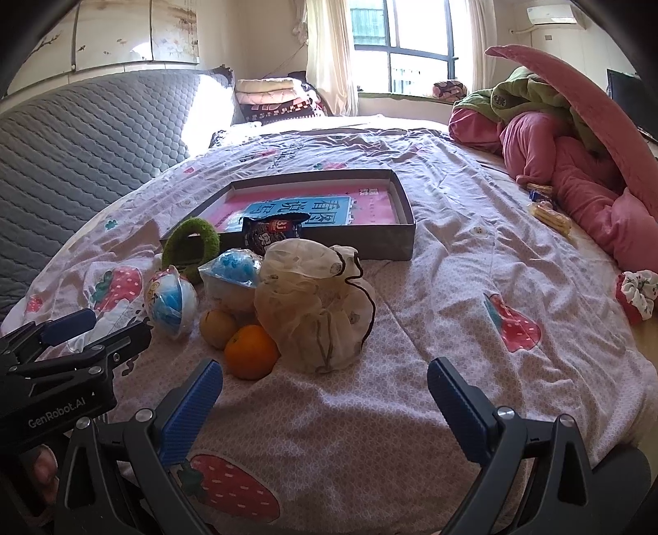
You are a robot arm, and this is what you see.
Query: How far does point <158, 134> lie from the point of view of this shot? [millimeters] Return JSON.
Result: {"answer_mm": 784}
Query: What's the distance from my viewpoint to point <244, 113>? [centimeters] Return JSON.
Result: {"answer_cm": 158.9}
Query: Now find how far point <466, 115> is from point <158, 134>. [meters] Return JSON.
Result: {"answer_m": 1.304}
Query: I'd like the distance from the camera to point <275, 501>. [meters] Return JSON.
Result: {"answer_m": 0.104}
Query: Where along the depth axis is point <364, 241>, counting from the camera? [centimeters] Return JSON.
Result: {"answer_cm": 23.7}
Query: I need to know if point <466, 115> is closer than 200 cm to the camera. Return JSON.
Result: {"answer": true}
